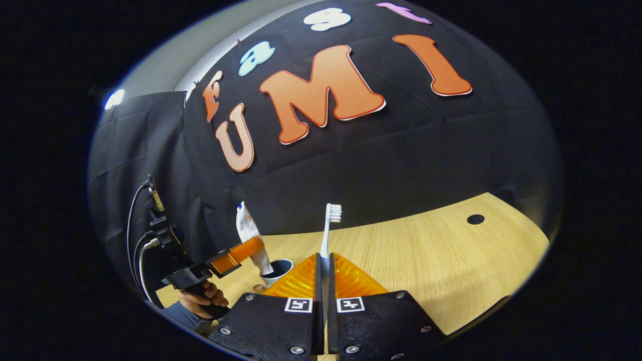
From this vantage point, how far off is the surface at x=369, y=84?
1: 3.1 inches
2: 6.5 inches
3: 13.4 inches
4: 1.5 inches

3

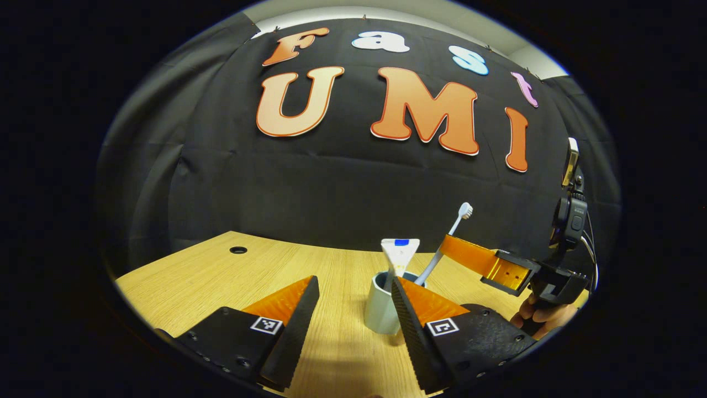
From this vantage point, how far off is the surface at x=501, y=231?
1: 7.3 inches
2: 13.2 inches
3: 42.3 inches
4: 23.6 inches

4

